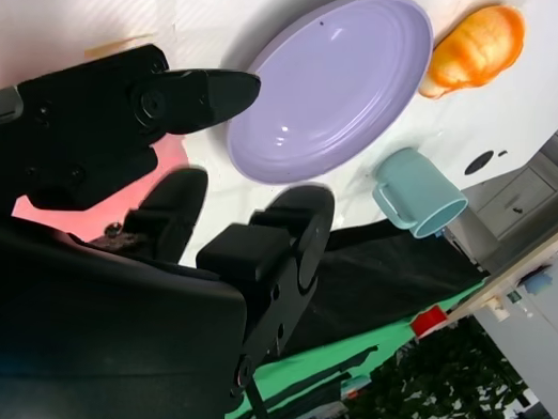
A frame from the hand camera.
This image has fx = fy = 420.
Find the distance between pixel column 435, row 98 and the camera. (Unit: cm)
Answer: 44.5 centimeters from the camera.
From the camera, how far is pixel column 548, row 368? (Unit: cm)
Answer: Roughly 231.1 centimeters.
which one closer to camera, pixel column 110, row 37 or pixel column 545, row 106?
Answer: That would be pixel column 110, row 37.
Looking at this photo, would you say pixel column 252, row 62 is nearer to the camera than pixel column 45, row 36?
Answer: No
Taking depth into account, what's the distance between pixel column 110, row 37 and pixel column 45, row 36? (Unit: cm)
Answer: That's roughly 3.6 centimeters.
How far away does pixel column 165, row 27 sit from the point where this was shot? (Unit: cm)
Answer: Roughly 25.8 centimeters.
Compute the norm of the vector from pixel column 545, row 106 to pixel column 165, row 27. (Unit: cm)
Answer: It's about 62.3 centimeters.
